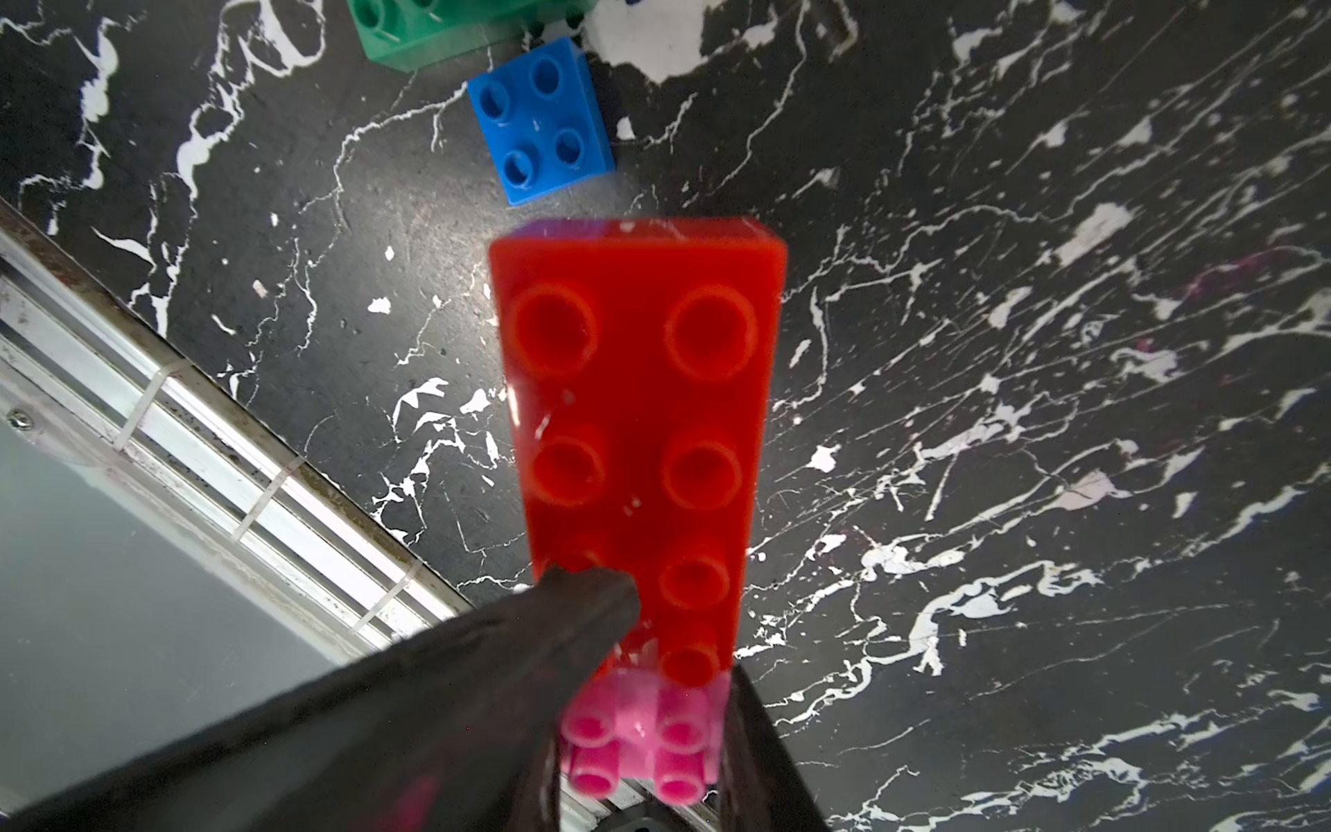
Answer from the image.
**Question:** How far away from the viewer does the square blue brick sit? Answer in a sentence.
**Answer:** I'd estimate 5.1in.

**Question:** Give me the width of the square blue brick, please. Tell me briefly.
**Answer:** Around 1.3in, I'd say.

